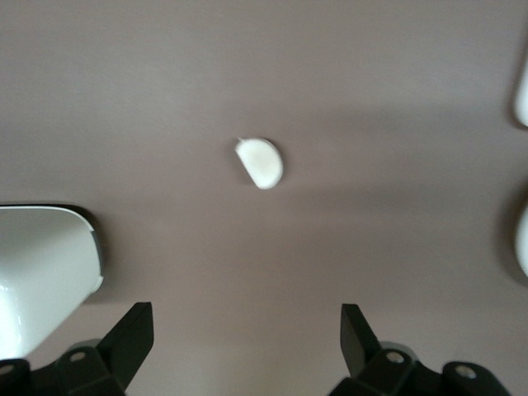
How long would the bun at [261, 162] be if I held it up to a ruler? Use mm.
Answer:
Around 64 mm.
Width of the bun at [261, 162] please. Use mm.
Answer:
Around 45 mm.
